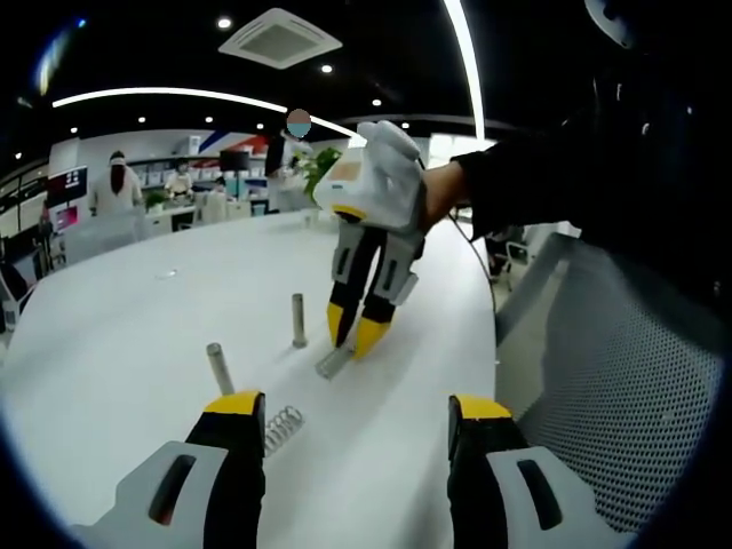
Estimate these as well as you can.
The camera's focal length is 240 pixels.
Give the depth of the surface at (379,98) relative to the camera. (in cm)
343.7 cm
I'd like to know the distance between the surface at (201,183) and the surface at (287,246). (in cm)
417.1 cm
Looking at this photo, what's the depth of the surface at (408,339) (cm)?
28.0 cm
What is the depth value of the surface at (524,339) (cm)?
25.3 cm
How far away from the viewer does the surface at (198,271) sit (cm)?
42.9 cm
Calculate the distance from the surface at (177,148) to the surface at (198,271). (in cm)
468.6 cm
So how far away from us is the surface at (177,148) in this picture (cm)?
295.3 cm
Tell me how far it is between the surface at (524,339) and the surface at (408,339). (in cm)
15.3 cm
